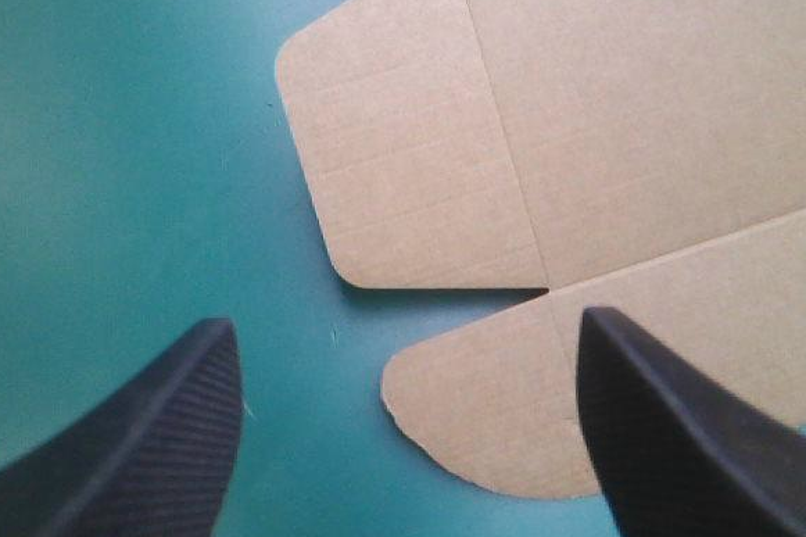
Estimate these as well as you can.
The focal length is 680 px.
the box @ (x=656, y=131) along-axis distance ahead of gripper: 23.7 cm
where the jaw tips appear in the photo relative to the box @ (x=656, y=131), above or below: Below
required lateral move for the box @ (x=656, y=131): Right
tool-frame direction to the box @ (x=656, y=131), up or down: Down
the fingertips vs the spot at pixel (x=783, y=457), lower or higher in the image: Higher
